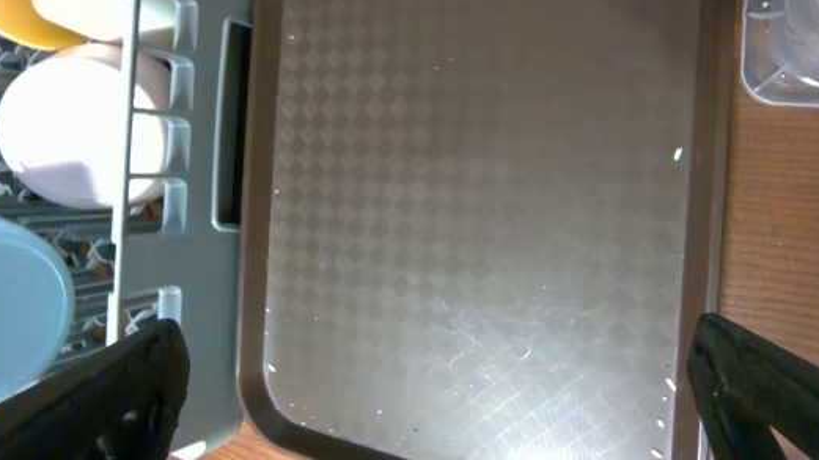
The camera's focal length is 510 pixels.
Measured from the fingertips, the light blue bowl @ 0,280 is 14 in away.
